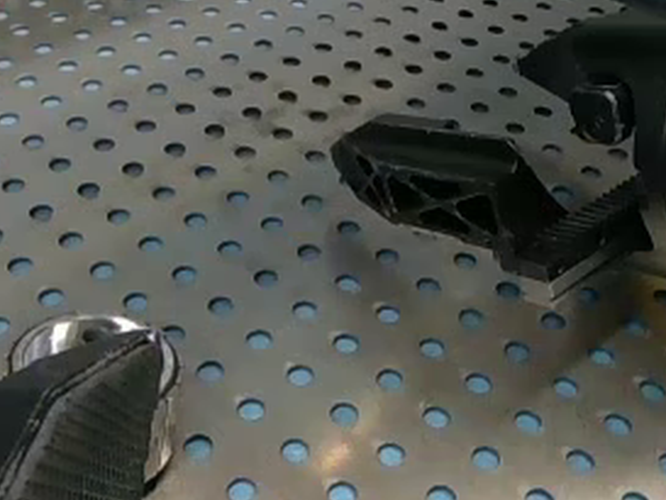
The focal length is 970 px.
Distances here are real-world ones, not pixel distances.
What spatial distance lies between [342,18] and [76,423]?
0.293 m

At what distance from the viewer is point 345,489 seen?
0.679 feet

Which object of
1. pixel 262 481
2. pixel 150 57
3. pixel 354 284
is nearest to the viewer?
pixel 262 481

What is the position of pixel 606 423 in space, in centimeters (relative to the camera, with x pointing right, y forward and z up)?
(6.4, 22.2, -4.1)

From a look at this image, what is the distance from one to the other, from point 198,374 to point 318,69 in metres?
0.137

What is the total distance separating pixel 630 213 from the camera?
226 millimetres

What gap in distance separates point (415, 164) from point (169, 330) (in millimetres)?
73

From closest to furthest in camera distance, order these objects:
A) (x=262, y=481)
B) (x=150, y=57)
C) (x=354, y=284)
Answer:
(x=262, y=481) → (x=354, y=284) → (x=150, y=57)

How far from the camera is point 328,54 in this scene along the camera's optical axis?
0.335m

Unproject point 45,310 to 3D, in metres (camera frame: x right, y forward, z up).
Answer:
(-0.070, 0.239, -0.015)

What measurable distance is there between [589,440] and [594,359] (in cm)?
2.4

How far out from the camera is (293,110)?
0.307 metres

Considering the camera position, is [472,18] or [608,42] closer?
[608,42]

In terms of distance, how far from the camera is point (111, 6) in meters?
0.351

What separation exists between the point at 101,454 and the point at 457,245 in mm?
185

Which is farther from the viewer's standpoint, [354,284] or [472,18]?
[472,18]

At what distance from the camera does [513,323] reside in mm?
242

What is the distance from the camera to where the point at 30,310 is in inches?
9.39

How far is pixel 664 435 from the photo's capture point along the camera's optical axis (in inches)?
8.62

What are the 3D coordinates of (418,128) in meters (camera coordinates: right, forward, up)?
(0.021, 0.232, 0.030)

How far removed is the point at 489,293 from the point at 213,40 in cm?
14.7

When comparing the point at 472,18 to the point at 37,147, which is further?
the point at 472,18

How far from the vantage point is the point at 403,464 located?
0.691ft
